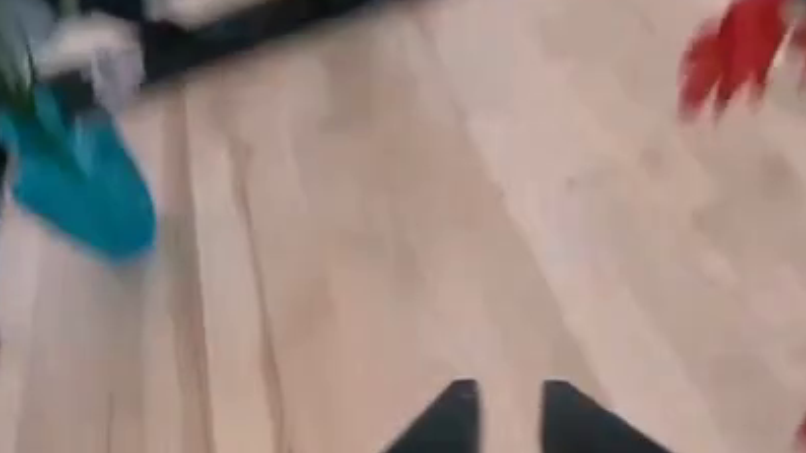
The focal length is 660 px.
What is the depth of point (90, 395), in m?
0.455
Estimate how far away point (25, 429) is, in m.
0.449
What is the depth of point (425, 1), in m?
0.659
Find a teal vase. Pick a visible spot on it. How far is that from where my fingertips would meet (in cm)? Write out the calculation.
Where the fingertips would meet: pixel (514, 403), depth: about 10.9 cm
Teal vase: pixel (84, 177), depth: about 45.7 cm
Ahead = object depth - fingertip depth = 45.7 - 10.9 = 34.8 cm
Right of the fingertips: about -26.8 cm
Down from the fingertips: about -9.8 cm
Total distance = sqrt(ahead^2 + right^2 + down^2) = sqrt(34.8^2 + (-26.8)^2 + (-9.8)^2) = 45.0 cm
